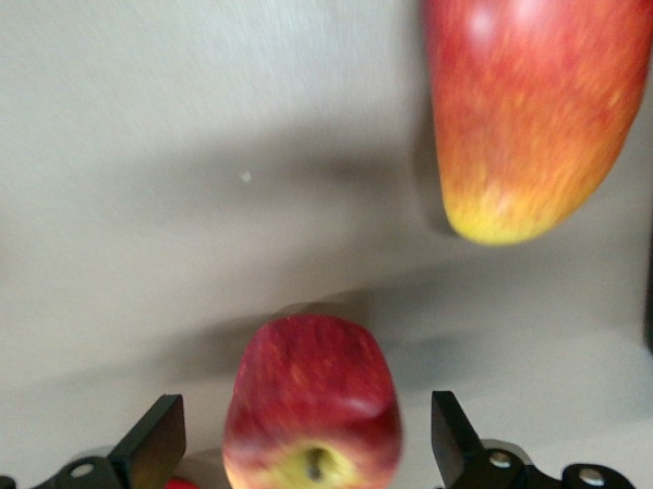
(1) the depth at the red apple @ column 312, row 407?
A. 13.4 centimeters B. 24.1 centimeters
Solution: A
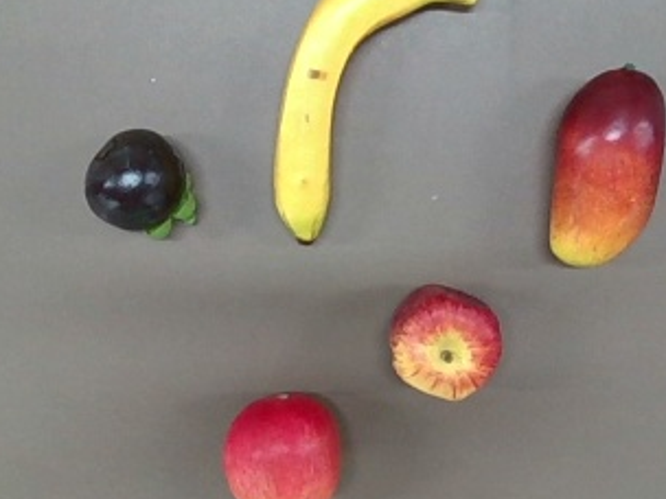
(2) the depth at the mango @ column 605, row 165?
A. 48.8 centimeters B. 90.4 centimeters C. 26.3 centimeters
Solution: A
